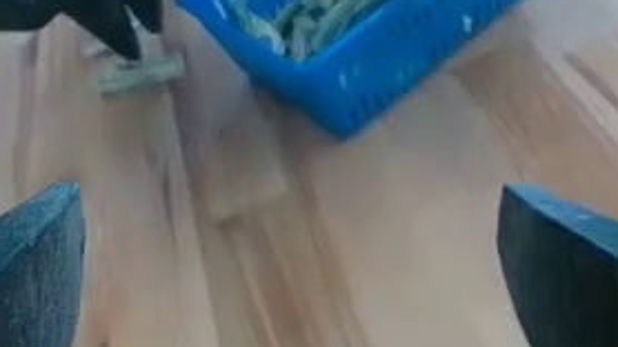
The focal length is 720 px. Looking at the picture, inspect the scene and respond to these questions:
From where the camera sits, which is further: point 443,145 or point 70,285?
point 443,145

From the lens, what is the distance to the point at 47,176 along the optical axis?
384mm

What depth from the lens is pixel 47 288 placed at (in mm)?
89

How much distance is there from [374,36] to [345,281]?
0.328 feet

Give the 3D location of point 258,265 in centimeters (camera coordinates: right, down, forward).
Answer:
(-2.1, 3.7, 29.9)

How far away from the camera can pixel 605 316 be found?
0.287 ft

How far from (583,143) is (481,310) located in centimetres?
8.2

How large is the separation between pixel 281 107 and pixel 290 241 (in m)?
0.086

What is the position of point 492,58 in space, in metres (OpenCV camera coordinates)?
(0.084, -0.053, 0.339)

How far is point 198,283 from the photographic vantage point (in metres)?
0.303

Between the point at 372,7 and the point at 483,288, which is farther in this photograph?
the point at 372,7

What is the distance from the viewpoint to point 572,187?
0.916 ft

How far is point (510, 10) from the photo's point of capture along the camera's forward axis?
359 millimetres

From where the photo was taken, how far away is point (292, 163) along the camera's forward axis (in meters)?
0.334

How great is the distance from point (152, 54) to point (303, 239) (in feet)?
0.634

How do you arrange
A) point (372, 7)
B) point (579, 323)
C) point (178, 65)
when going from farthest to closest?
point (178, 65) → point (372, 7) → point (579, 323)

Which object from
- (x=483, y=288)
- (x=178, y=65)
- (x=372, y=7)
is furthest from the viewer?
(x=178, y=65)

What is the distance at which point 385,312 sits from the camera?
26.8 cm

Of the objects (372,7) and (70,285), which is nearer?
(70,285)

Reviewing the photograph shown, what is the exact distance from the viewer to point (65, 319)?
96 mm

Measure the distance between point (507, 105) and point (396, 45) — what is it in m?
0.053

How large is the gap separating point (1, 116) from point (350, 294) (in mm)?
281

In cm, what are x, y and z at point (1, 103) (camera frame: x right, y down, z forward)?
(-20.2, -4.5, 45.6)
